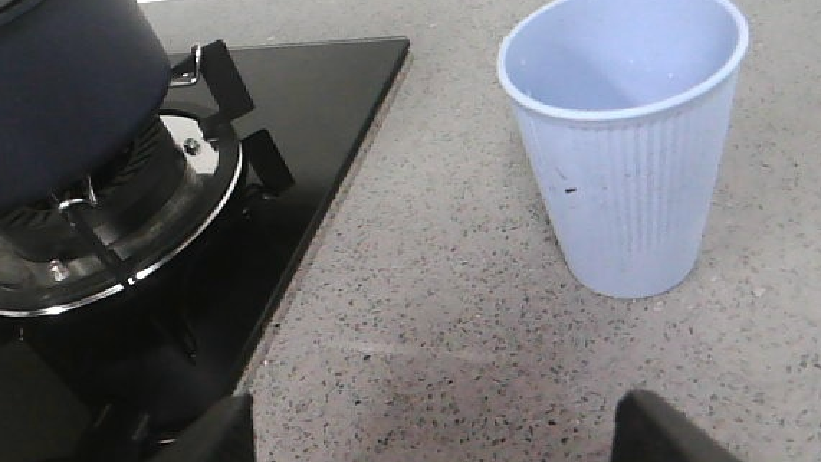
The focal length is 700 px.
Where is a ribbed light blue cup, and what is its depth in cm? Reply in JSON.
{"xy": [617, 77], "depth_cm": 29.6}
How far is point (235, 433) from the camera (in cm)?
10.4
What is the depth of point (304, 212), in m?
0.387
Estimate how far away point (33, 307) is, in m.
0.375
